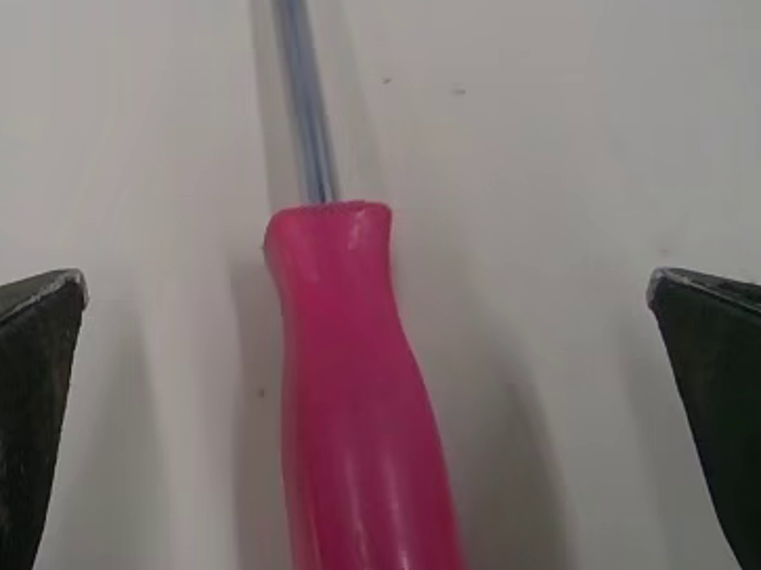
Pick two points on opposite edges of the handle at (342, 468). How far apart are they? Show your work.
True size ~ 2.0 cm
Endpoints: (284, 476), (442, 457)
Apparent size = sqrt((442 - 284)**2 + (476 - 457)**2) = 159 px
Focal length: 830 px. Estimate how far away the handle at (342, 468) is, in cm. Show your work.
Distance from the camera = focal length * true size / apparent size = 830 * 2.0 / 159 = 10.4 cm
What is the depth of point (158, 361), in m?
0.124
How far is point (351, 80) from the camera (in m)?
0.144
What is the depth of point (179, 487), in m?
0.117
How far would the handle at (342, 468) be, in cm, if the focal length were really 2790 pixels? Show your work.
Distance from the camera = focal length * true size / apparent size = 2790 * 2.0 / 159 = 35.1 cm
